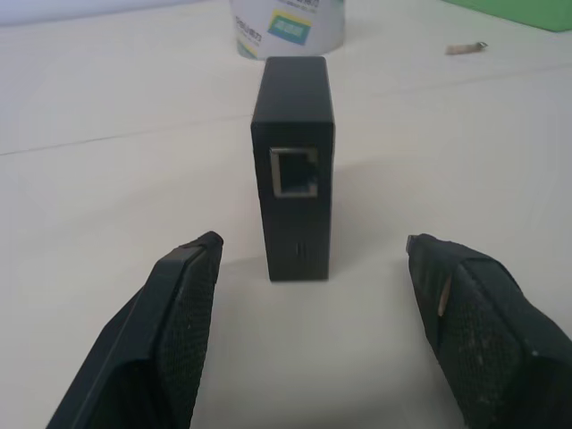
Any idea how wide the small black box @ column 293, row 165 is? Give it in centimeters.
Approx. 1.9 cm
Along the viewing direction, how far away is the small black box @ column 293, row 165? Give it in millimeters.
Approx. 87 mm
